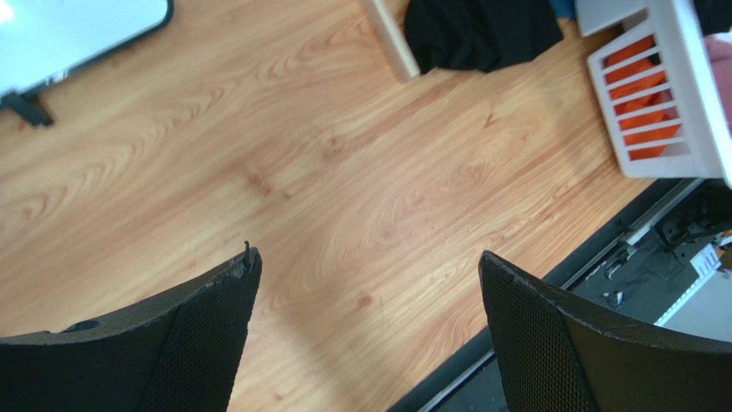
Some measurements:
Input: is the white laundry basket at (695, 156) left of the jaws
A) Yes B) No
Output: B)
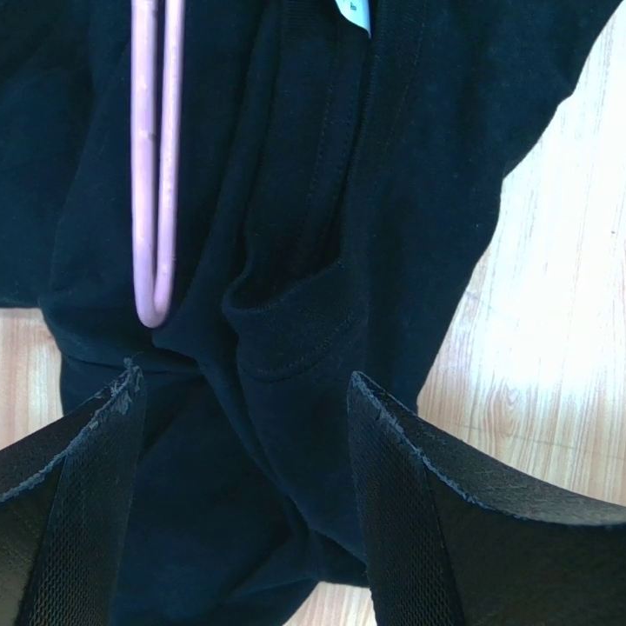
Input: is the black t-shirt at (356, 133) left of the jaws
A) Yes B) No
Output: B)
